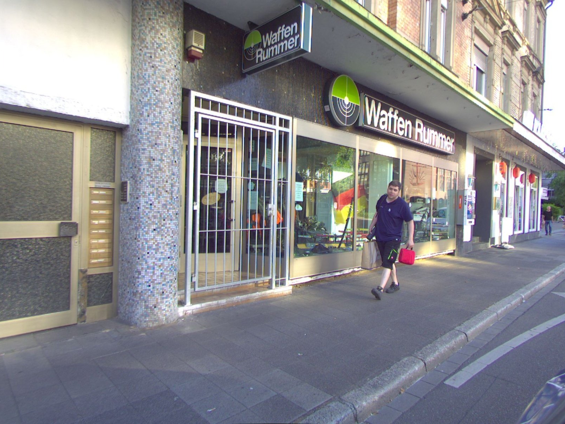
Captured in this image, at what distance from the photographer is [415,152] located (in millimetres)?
8424

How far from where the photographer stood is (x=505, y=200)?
14.5m

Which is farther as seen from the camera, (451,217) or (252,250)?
(451,217)

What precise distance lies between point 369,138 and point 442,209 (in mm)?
5073

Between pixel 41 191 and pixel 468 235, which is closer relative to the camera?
pixel 41 191

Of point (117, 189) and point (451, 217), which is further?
point (451, 217)

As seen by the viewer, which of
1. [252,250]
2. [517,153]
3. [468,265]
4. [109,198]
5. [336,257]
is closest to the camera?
[109,198]

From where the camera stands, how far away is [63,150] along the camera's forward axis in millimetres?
3791

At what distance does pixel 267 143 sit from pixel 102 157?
2.21m

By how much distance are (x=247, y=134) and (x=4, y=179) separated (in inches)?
135

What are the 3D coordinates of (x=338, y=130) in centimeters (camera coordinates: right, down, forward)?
(101, -141, 631)

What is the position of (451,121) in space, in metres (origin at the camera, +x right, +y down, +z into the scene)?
(4.64, -2.41, 9.70)

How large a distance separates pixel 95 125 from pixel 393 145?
233 inches

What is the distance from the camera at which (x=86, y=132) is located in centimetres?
393

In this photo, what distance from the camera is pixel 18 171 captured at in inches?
138

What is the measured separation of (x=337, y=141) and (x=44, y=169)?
436cm

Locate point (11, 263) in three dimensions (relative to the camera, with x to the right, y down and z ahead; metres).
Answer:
(-2.70, 0.49, 3.46)

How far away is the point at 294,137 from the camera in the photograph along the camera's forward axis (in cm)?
548

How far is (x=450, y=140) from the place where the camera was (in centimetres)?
945

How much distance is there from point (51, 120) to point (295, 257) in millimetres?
3630

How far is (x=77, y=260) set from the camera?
389cm

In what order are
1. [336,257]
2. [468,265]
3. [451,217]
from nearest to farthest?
[336,257], [468,265], [451,217]

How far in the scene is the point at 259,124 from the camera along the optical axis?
496 cm
